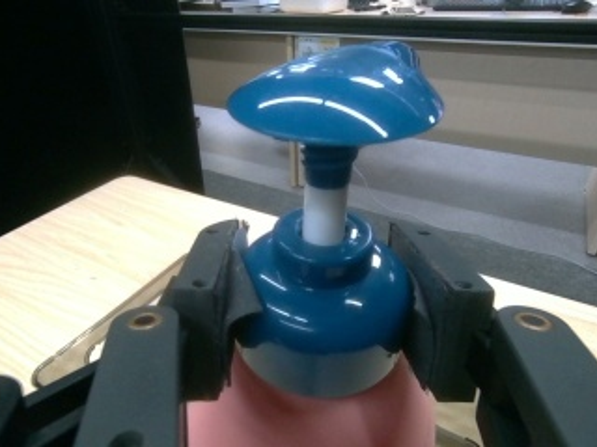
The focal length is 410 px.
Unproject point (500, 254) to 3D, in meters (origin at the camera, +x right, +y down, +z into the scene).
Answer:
(0.751, 0.114, 1.549)

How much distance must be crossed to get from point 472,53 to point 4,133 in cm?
143.7

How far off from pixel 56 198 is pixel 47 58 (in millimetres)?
420

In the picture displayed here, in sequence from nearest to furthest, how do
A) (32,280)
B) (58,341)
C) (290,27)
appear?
(58,341) < (32,280) < (290,27)

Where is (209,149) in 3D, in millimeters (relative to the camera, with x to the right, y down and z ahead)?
(-542, -450, 2445)

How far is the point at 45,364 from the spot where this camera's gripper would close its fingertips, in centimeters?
23.5

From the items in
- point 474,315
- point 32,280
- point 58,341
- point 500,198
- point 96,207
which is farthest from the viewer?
point 500,198

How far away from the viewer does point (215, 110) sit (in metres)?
3.038

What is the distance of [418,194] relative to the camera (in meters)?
1.933

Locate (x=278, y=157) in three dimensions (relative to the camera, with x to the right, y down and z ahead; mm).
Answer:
(-115, -380, 2320)

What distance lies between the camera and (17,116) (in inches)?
41.99

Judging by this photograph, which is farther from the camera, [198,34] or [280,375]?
[198,34]

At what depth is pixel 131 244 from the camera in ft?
1.631

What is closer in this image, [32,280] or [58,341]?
[58,341]

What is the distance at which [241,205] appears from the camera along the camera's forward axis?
1900 mm

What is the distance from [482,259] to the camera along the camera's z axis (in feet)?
5.005

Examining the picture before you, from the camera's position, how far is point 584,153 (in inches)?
53.30

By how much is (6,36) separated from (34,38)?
0.083m

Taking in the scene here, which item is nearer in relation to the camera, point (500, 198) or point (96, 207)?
point (96, 207)

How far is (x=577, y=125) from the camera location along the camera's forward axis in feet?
4.342

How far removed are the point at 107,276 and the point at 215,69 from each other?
1674 mm

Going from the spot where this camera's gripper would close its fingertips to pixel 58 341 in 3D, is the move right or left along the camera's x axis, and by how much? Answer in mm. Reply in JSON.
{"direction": "left", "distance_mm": 229}

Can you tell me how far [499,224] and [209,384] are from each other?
1.849 metres

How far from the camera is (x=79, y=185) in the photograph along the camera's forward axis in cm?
132.9

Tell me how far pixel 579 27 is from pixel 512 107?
0.276 m

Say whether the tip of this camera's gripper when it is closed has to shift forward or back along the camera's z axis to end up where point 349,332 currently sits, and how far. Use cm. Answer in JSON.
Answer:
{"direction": "back", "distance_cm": 4.6}

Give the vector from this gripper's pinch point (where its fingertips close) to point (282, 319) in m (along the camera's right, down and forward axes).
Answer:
(-0.005, 0.010, -0.045)
